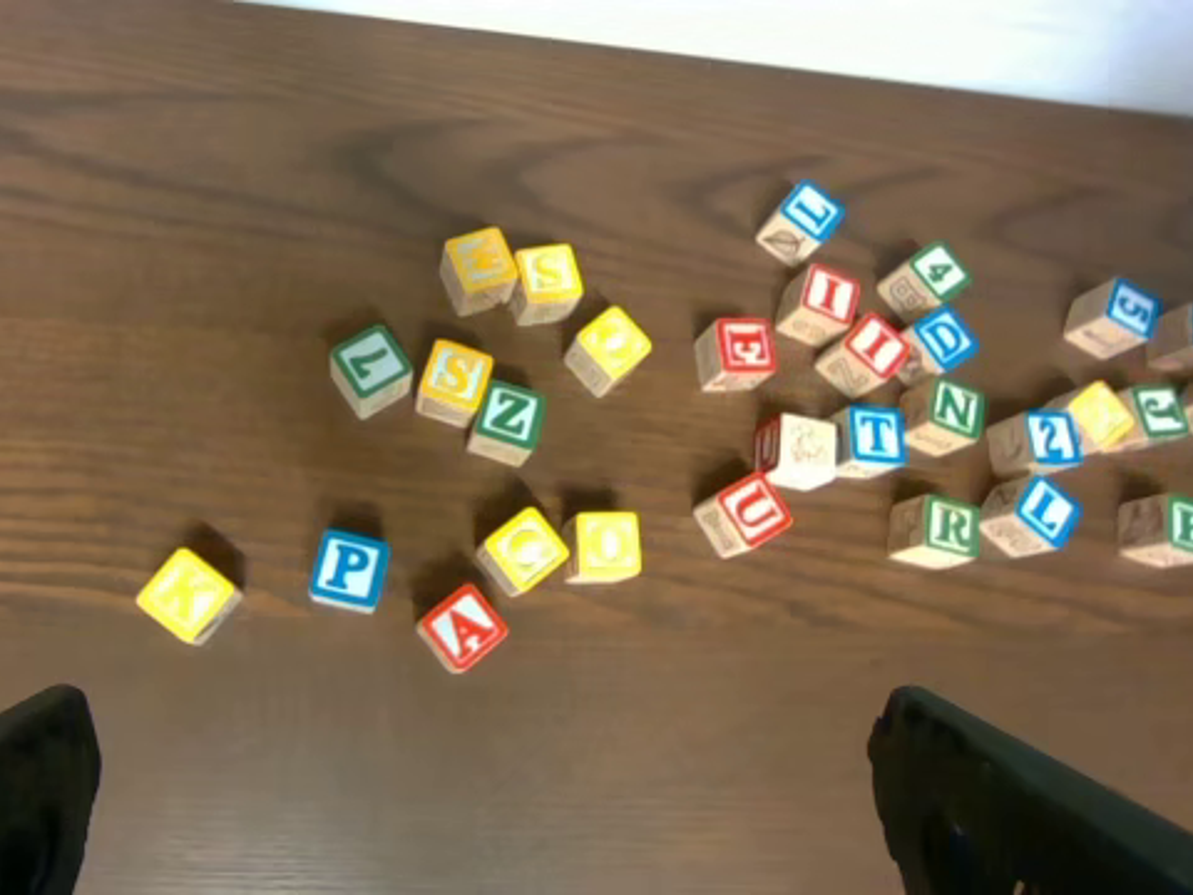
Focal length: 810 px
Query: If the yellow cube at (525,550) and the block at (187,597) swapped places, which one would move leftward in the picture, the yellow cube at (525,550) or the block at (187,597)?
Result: The yellow cube.
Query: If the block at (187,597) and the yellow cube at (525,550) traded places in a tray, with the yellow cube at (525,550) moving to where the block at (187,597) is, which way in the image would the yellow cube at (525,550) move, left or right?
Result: Left.
